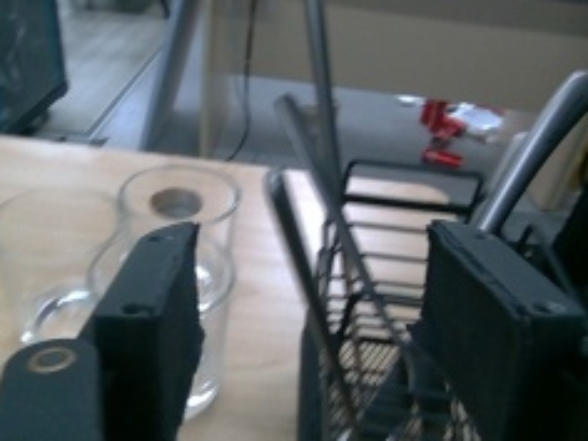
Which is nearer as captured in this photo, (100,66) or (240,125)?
(240,125)

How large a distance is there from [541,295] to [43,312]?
0.279 metres

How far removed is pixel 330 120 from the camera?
245mm

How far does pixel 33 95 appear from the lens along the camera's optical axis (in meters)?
1.855

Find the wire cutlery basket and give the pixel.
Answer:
(389, 307)

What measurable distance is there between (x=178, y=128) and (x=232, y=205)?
180.2 centimetres

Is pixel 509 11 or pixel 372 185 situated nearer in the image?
pixel 372 185

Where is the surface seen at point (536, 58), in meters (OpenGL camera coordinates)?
(0.701, 0.469, -1.608)

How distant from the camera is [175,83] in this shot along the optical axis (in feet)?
6.327

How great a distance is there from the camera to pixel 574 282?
1.489m

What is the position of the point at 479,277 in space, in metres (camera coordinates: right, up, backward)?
(0.028, -0.009, -0.082)

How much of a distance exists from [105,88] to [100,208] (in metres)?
2.158

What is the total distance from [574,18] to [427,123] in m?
0.845

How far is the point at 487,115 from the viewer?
238.9 centimetres

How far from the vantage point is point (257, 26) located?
1565 mm

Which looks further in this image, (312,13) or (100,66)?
(100,66)

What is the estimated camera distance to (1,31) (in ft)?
5.307

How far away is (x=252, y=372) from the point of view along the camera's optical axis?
1.077 ft
